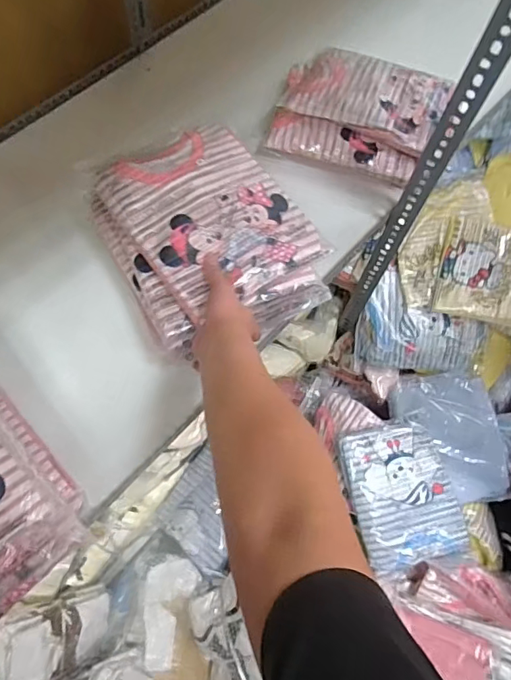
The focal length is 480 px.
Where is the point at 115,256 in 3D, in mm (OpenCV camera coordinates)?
(-196, -118, 670)

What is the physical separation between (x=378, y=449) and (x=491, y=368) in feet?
1.169

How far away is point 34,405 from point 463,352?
87.6 cm

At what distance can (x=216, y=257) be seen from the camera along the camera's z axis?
2.047 feet

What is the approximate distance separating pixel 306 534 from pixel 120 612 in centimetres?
96.8

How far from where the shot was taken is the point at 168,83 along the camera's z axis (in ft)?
2.865

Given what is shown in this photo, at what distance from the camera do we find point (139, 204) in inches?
25.41

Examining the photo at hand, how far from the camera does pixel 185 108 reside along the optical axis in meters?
0.847

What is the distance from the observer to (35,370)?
0.701 m

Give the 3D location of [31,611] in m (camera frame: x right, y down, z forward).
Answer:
(-0.433, 0.524, 0.923)

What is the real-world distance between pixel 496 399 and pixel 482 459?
0.164 m

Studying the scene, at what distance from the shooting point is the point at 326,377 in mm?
1187

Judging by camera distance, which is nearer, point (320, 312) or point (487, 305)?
point (487, 305)

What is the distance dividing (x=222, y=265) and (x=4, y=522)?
38.1 centimetres

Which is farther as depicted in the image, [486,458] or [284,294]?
[486,458]

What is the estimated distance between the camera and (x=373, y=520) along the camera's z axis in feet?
3.127

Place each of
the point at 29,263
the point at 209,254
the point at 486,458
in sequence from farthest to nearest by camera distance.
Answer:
the point at 486,458 > the point at 29,263 > the point at 209,254

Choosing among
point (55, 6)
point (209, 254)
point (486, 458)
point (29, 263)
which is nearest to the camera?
point (209, 254)

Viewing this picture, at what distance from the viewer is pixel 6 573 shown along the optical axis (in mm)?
489

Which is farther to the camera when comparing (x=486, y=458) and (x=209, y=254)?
(x=486, y=458)

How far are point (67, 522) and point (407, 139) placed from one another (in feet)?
2.458

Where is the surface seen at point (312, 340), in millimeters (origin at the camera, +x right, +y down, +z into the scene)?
(140, 1, 1176)

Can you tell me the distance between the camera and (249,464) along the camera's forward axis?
0.353 metres
